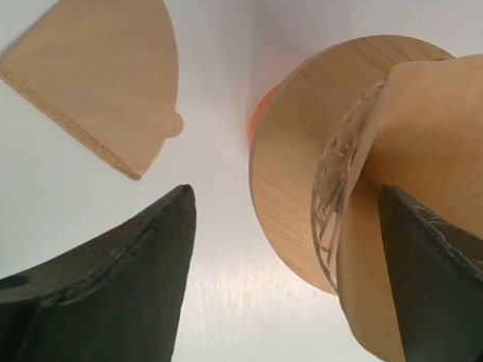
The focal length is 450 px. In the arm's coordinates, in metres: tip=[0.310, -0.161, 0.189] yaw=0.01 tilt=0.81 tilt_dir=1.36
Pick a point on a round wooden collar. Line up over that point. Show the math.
Round wooden collar: at (307, 139)
Spot straight below the gripper: (265, 173)
Offset right in the image: about 0.017 m
Offset up in the image: about 0.014 m
Image right, in the arm's axes = (cos(yaw), sin(yaw)) = (cos(0.01), sin(0.01)) = (1.000, 0.010)
Image up, in the arm's axes = (-sin(yaw), cos(yaw)) = (-0.010, 1.000)
Move = offset right * image right + offset up * image up = 0.017 * (1.000, 0.010) + 0.014 * (-0.010, 1.000) = (0.017, 0.014) m
Target = tip + move = (0.310, -0.161) + (0.017, 0.014) = (0.327, -0.147) m
Length of the move = sqrt(0.017^2 + 0.014^2) = 0.022 m
Lined up to begin with (within 0.02 m)? 0.022 >= 0.02, so no
